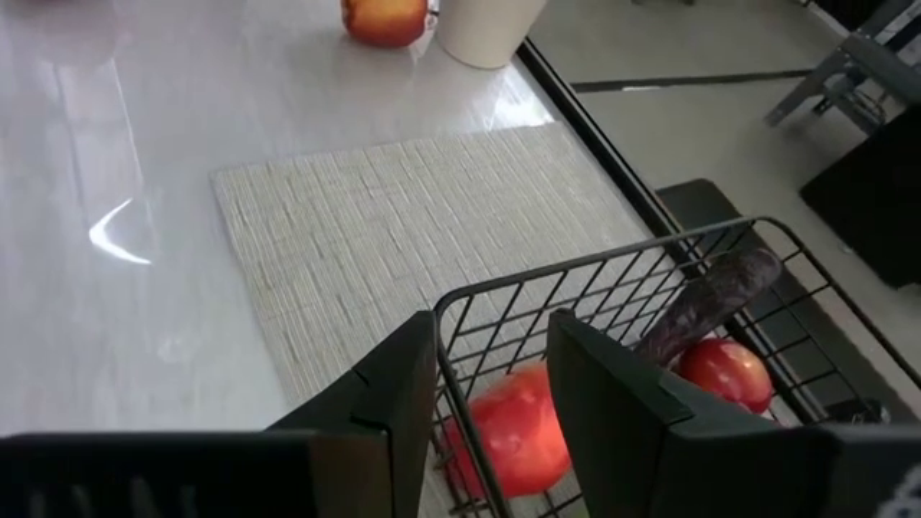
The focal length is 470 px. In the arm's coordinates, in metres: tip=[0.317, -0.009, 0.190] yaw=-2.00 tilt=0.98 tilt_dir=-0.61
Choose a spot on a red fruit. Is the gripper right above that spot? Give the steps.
Red fruit: at (717, 364)
Spot straight below the gripper: (383, 478)
Error right in the picture: about 0.211 m
Error up in the picture: about 0.072 m
Picture right, in the arm's axes = (cos(yaw), sin(yaw)) = (cos(-2.00), sin(-2.00)) = (-0.416, -0.909)
Picture up, in the arm's axes = (-sin(yaw), cos(yaw)) = (0.909, -0.416)
Move = error right * picture right + error up * picture up = 0.211 * (-0.416, -0.909) + 0.072 * (0.909, -0.416) = (-0.022, -0.222) m
New position = tip + move = (0.317, -0.009) + (-0.022, -0.222) = (0.295, -0.231) m
Distance to move = sqrt((-0.022)^2 + (-0.222)^2) = 0.223 m
Lined up (within 0.02 m)? 0.223 >= 0.02, so no
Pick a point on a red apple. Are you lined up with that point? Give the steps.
Red apple: at (379, 23)
Spot straight below the gripper: (383, 478)
Error right in the picture: about -0.047 m
Error up in the picture: about 0.395 m
Picture right, in the arm's axes = (cos(yaw), sin(yaw)) = (cos(-2.00), sin(-2.00)) = (-0.416, -0.909)
Picture up, in the arm's axes = (-sin(yaw), cos(yaw)) = (0.909, -0.416)
Move = error right * picture right + error up * picture up = -0.047 * (-0.416, -0.909) + 0.395 * (0.909, -0.416) = (0.379, -0.122) m
New position = tip + move = (0.317, -0.009) + (0.379, -0.122) = (0.696, -0.131) m
Distance to move = sqrt(0.379^2 + (-0.122)^2) = 0.398 m
Lined up (within 0.02 m)? 0.398 >= 0.02, so no
